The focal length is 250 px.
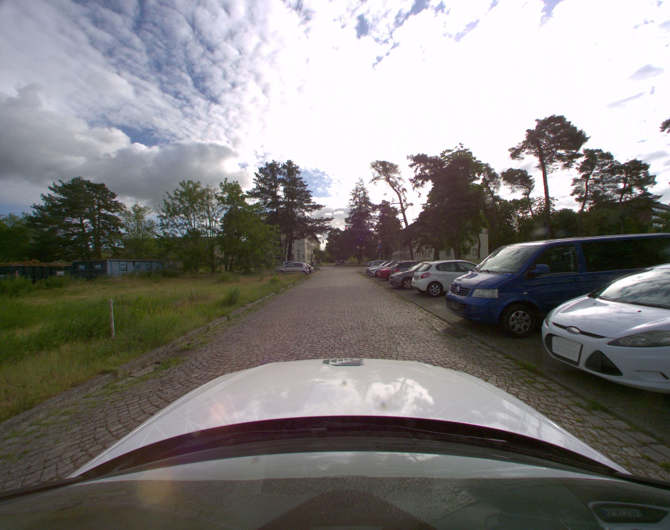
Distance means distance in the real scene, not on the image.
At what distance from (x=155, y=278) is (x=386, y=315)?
19.2 metres

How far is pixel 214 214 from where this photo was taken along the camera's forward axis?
84.9ft

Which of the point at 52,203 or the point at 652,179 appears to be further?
the point at 52,203

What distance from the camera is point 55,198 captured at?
4474cm

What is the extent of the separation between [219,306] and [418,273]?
309 inches

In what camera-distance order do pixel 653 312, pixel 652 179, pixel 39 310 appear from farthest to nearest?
pixel 652 179
pixel 39 310
pixel 653 312

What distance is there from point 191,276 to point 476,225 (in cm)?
3903

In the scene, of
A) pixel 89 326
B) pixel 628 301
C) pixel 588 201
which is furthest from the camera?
pixel 588 201

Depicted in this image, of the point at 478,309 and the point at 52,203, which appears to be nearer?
the point at 478,309

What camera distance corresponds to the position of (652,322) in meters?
2.75

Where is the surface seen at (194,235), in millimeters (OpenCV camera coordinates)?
(-13853, -2641, 23856)

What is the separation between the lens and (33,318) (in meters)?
6.55

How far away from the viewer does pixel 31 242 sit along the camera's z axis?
5250 centimetres

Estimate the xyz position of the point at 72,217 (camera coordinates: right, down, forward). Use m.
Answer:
(-48.18, -8.23, 45.26)

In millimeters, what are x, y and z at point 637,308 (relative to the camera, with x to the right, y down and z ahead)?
(3671, 544, 3094)

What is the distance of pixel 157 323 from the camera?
5.47 metres

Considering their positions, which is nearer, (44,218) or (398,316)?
(398,316)

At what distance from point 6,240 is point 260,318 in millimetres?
75232

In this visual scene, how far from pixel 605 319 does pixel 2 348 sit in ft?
28.1

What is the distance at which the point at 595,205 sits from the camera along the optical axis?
4857cm

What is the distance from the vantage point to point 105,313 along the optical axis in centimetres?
515

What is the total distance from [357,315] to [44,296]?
16.2 meters

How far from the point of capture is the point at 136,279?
19330 millimetres
